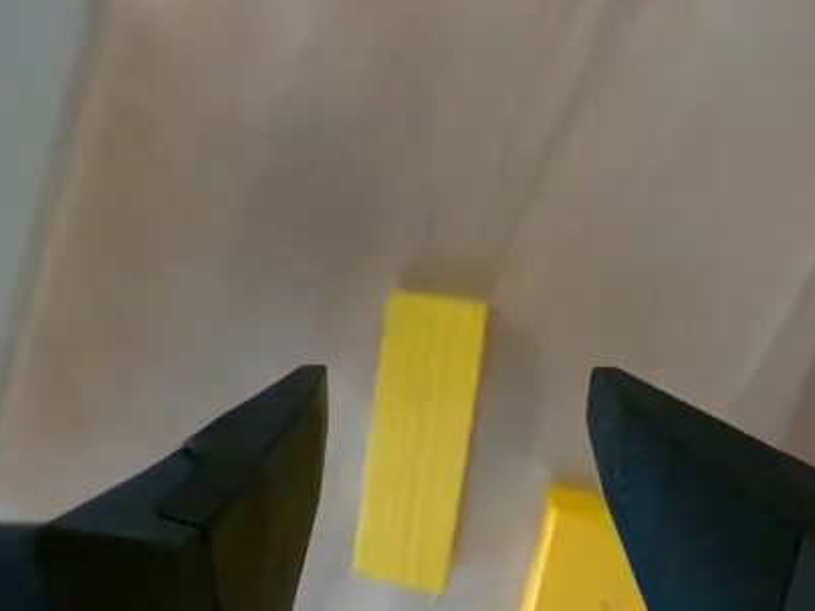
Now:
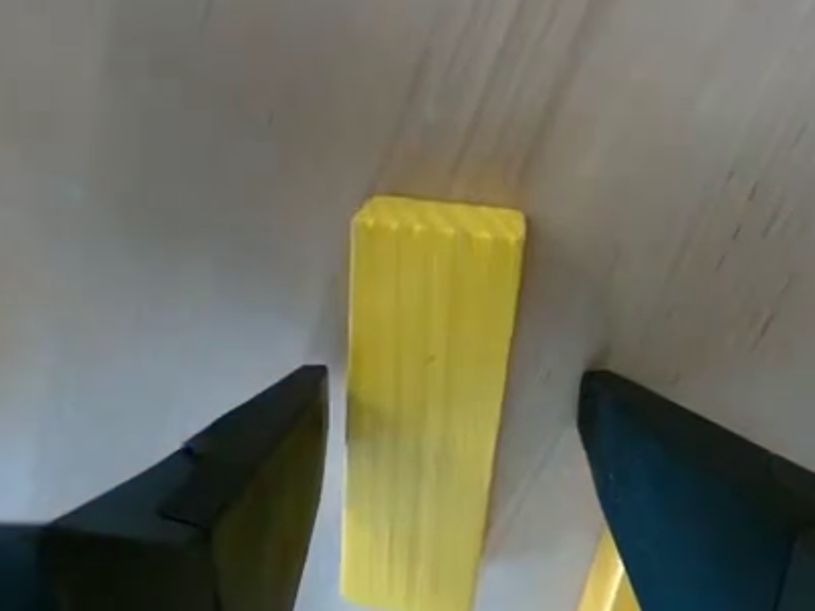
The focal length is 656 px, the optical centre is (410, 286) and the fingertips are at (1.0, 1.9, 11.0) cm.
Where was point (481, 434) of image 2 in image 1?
[456, 455]
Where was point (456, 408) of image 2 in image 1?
[441, 435]
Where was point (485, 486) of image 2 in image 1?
[457, 497]
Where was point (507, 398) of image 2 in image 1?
[474, 430]
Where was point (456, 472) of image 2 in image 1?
[441, 474]
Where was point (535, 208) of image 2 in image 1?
[495, 300]
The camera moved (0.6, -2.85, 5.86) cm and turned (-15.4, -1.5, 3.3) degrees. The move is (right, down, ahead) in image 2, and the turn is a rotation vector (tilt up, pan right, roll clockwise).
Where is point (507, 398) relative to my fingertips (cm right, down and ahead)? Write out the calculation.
Match in image 1: (474, 430)
Lens distortion: small
With the camera's turn undone = (474, 430) rotated by (15.4, 1.5, -3.3) degrees = (493, 247)
Parallax in y = 247 − 398 = -151 px
Pixels from centre = 247 − 286 = -39 px
Depth = (focal length × move down − pixels from centre × move ahead) / parallax = (656 × (-2.85) − (-39) × 5.86) / (-151) = (-1869.6 − (-228.54)) / (-151) = -1641.06 / (-151) = 10.9 cm
Right of the camera = (x − centre x) × depth / focal length = (507 − 410) × 10.9 / 656 = 1.6 cm
Down from the camera = (y − centre y) × depth / focal length = (398 − 286) × 10.9 / 656 = 1.9 cm
Offset = (right, down, depth) − fingertips = (1.6, 1.9, 10.9) − (1.0, 1.9, 11.0) = (0.6, 0.0, -0.1) cm
Is that point where the fingertips would close? yes
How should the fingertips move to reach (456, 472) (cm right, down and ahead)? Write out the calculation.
Match in image 1: (441, 474)
Lens distortion: small
With the camera's turn undone = (441, 474) rotated by (15.4, 1.5, -3.3) degrees = (462, 291)
Parallax in y = 291 − 472 = -181 px
Pixels from centre = 291 − 286 = 5 px
Depth = (focal length × move down − pixels from centre × move ahead) / parallax = (656 × (-2.85) − 5 × 5.86) / (-181) = (-1869.6 − 29.3) / (-181) = -1898.9 / (-181) = 10.5 cm
Right of the camera = (x − centre x) × depth / focal length = (456 − 410) × 10.5 / 656 = 0.7 cm
Down from the camera = (y − centre y) × depth / focal length = (472 − 286) × 10.5 / 656 = 3.0 cm
Offset = (right, down, depth) − fingertips = (0.7, 3.0, 10.5) − (1.0, 1.9, 11.0) = (-0.3, 1.1, -0.5) cm
Is that point where the fingertips would close? yes
